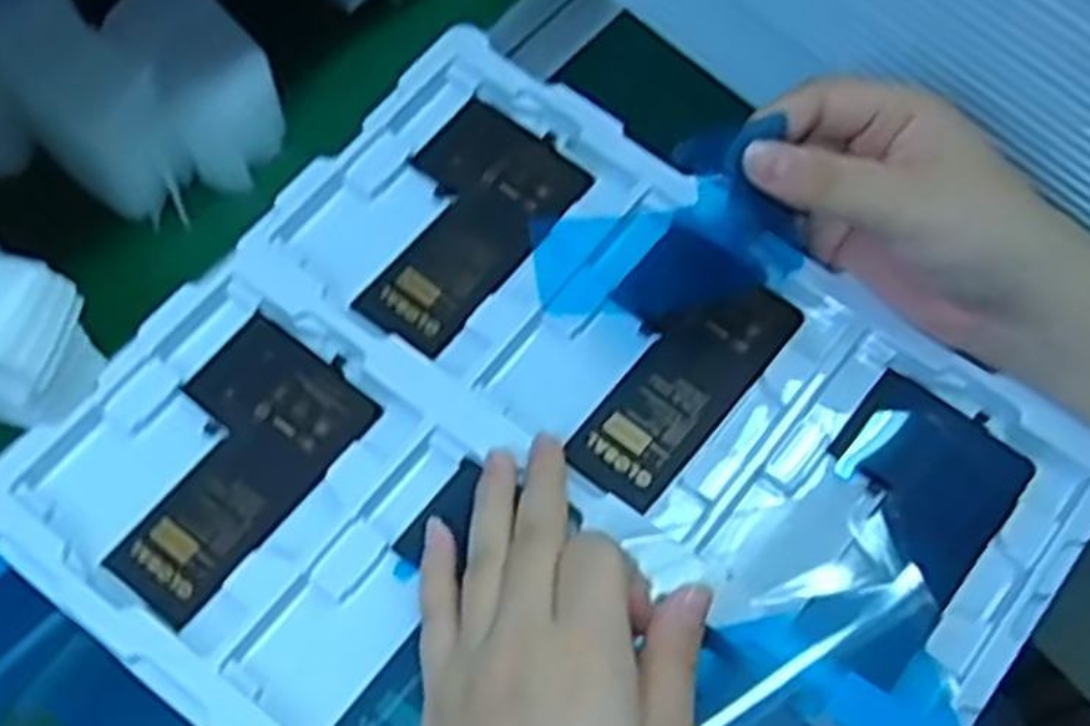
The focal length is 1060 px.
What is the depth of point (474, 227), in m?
0.426
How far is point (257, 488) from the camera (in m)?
0.390
